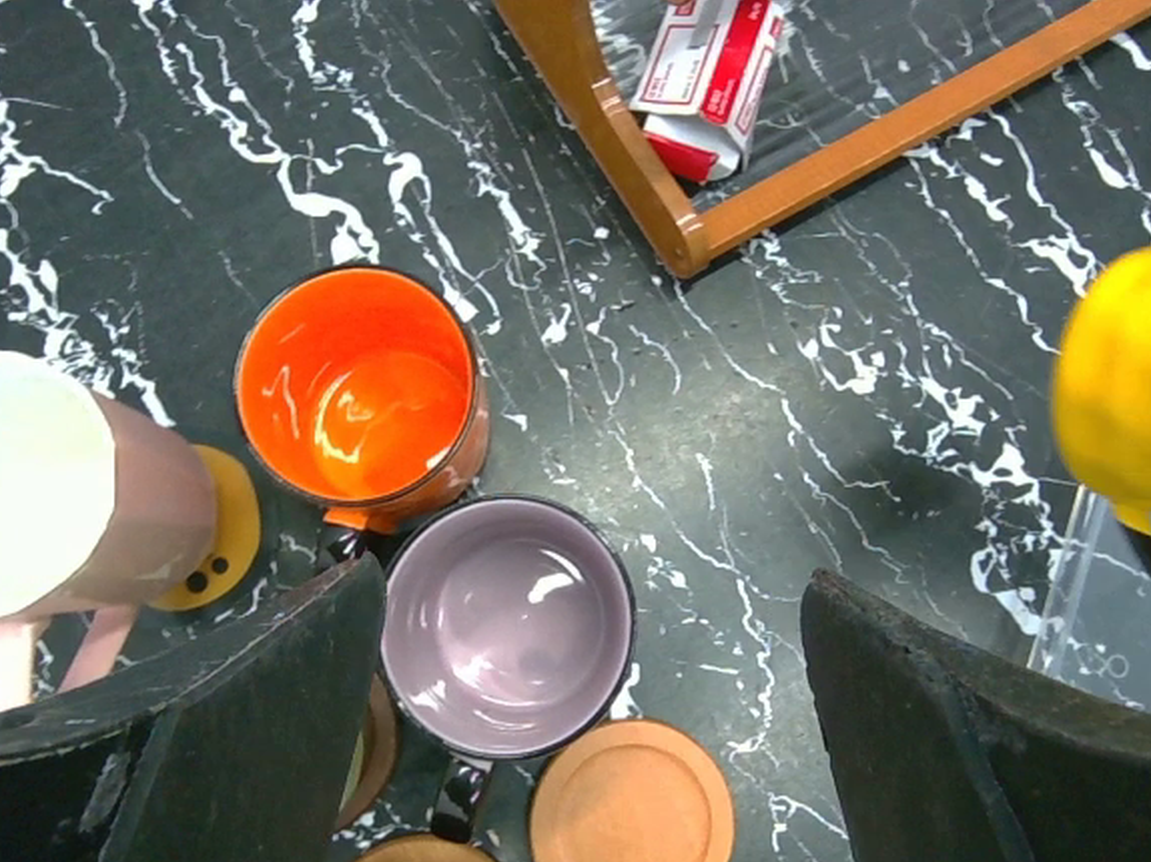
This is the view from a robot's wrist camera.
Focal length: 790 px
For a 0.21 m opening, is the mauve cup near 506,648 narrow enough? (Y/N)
Y

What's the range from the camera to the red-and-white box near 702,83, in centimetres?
36.0 cm

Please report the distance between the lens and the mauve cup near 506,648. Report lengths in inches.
13.4 in

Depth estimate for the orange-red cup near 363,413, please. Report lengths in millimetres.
357 mm

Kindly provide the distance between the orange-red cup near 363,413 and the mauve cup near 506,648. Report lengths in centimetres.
12.4 cm

